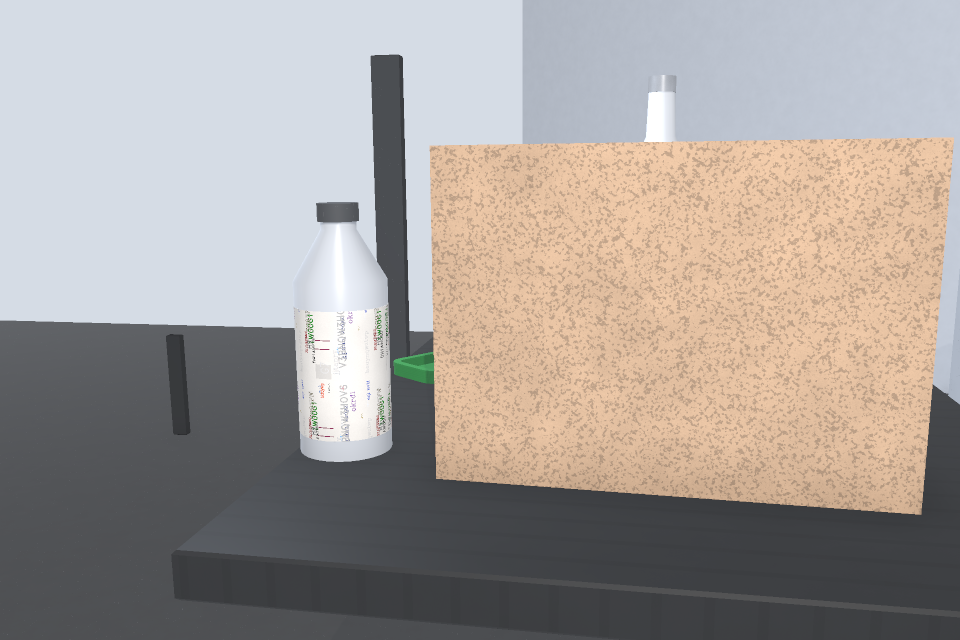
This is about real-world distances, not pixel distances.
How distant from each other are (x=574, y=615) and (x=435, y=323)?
207mm

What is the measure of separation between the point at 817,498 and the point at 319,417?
33.4 centimetres

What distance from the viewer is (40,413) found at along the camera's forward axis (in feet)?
12.28

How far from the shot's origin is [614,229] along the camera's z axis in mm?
518

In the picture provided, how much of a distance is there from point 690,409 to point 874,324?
0.12 m

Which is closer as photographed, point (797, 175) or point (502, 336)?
point (797, 175)

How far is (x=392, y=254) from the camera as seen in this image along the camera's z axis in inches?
164.37

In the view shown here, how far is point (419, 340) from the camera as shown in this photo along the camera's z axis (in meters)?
5.24

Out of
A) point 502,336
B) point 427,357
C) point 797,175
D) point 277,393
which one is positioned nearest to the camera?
point 797,175

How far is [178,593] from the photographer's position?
472 mm

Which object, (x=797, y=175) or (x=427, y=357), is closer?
(x=797, y=175)

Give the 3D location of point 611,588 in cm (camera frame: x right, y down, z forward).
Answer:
(6.6, 13.4, 42.5)

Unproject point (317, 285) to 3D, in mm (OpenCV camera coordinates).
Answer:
(-112, -24, 587)

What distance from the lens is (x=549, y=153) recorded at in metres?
0.52

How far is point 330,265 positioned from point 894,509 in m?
0.39

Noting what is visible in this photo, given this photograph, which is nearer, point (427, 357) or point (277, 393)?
point (427, 357)

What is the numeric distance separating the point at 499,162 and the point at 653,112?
0.45m

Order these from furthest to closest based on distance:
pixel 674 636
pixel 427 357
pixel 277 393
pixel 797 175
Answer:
pixel 277 393
pixel 427 357
pixel 797 175
pixel 674 636

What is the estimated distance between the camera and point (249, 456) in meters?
3.16

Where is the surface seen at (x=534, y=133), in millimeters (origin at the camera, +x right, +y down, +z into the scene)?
(395, -1352, 6165)

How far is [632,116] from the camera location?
5.35m

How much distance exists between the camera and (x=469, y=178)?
0.53 meters

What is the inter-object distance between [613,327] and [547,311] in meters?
0.04
